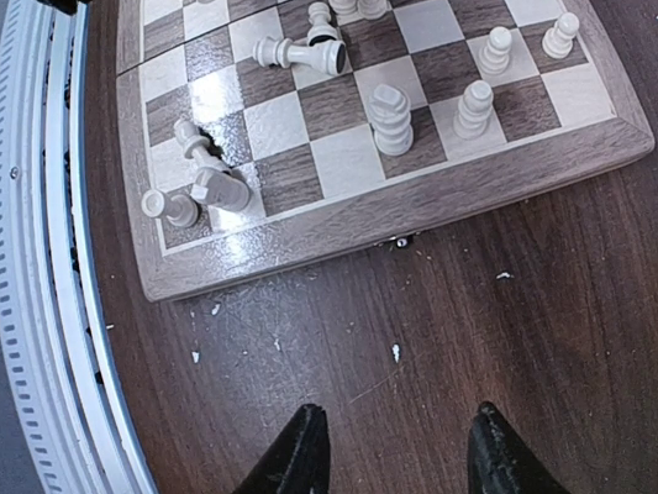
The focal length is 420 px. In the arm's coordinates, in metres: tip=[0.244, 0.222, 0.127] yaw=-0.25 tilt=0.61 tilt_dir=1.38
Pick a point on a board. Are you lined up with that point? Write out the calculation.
Board: pixel (291, 132)
Where the gripper would land if lowered vertically: (406, 349)
Gap right in the picture ≈ -0.055 m
Gap up in the picture ≈ 0.109 m
Picture right, in the arm's axes = (cos(yaw), sin(yaw)) = (cos(-0.25), sin(-0.25)) = (0.969, -0.247)
Picture up, in the arm's axes = (-sin(yaw), cos(yaw)) = (0.247, 0.969)
Move = gap right × picture right + gap up × picture up = -0.055 × (0.969, -0.247) + 0.109 × (0.247, 0.969) = (-0.026, 0.119) m
Goal = tip + move = (0.244, 0.222) + (-0.026, 0.119) = (0.218, 0.341) m
Length of the move = √((-0.026)² + 0.119²) = 0.122 m
Lined up (within 0.02 m)? 0.122 ≥ 0.02, so no
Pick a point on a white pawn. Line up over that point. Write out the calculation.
White pawn: pixel (558, 40)
Where the gripper would land if lowered vertically: (406, 349)
Gap right in the picture ≈ 0.082 m
Gap up in the picture ≈ 0.150 m
Picture right, in the arm's axes = (cos(yaw), sin(yaw)) = (cos(-0.25), sin(-0.25)) = (0.969, -0.247)
Picture up, in the arm's axes = (-sin(yaw), cos(yaw)) = (0.247, 0.969)
Move = gap right × picture right + gap up × picture up = 0.082 × (0.969, -0.247) + 0.150 × (0.247, 0.969) = (0.117, 0.125) m
Goal = tip + move = (0.244, 0.222) + (0.117, 0.125) = (0.361, 0.347) m
Length of the move = √(0.117² + 0.125²) = 0.171 m
Already lined up (within 0.02 m)? 0.171 ≥ 0.02, so no
